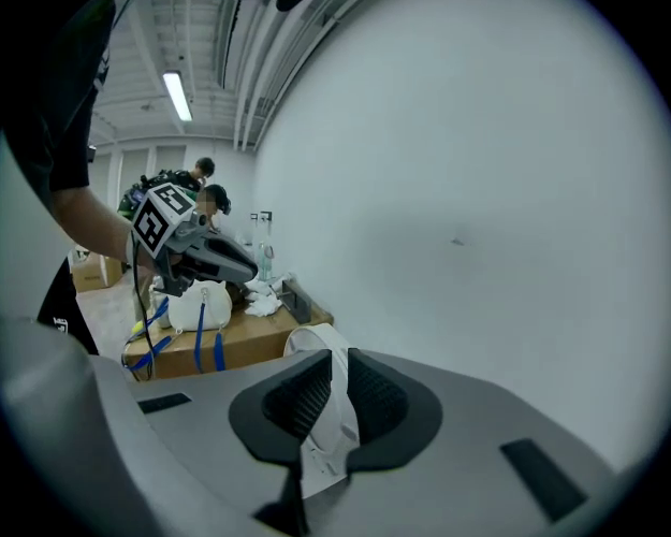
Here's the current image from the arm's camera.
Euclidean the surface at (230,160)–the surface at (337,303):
3807 mm
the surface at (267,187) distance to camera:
1773 mm
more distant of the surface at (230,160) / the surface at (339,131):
the surface at (230,160)
